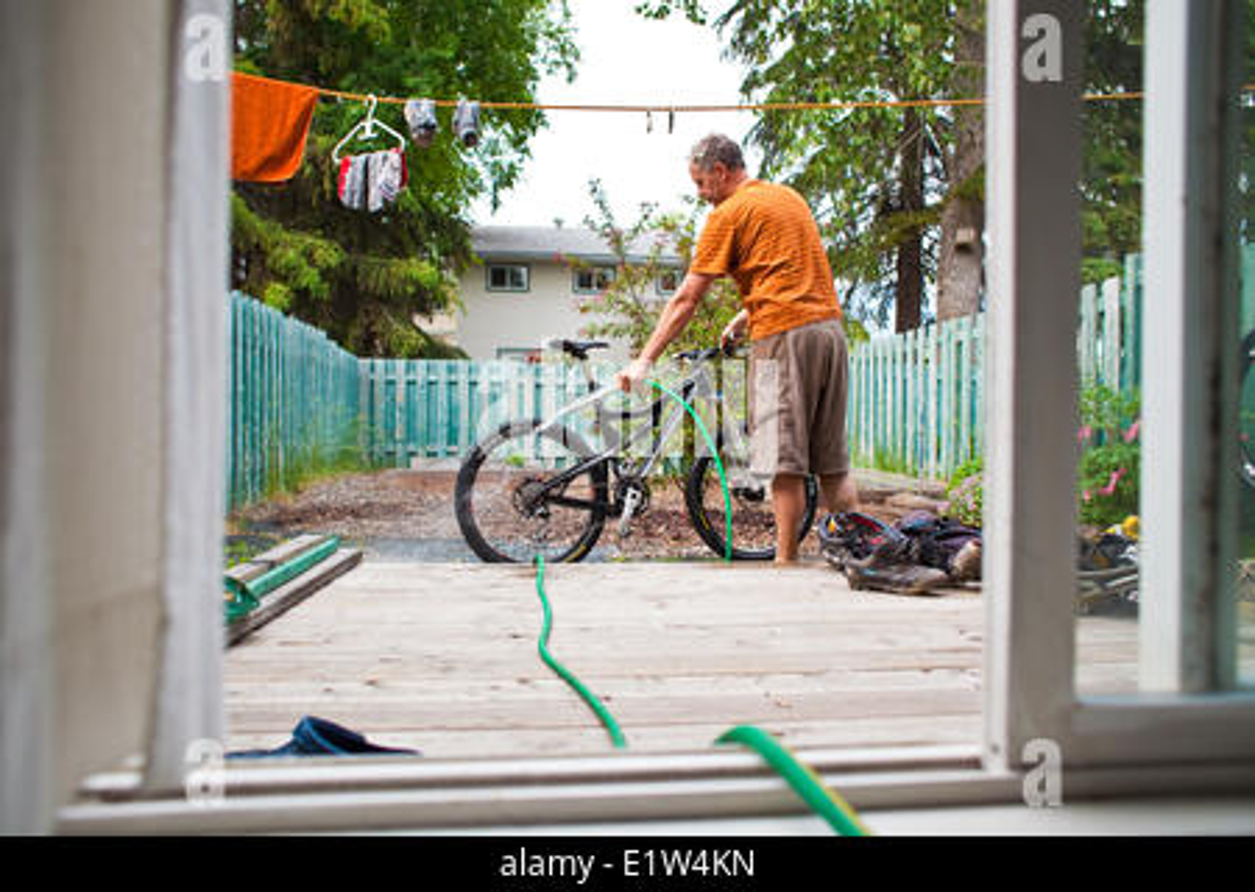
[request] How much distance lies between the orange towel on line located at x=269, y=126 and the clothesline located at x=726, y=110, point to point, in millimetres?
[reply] 2207
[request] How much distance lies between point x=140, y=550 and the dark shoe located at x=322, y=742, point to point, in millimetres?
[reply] 427
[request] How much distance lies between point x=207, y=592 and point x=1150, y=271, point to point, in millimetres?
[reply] 1410
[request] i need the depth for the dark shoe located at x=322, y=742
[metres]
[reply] 1.515
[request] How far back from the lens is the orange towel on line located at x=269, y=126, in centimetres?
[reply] 437.6
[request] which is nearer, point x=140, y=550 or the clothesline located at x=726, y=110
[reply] point x=140, y=550
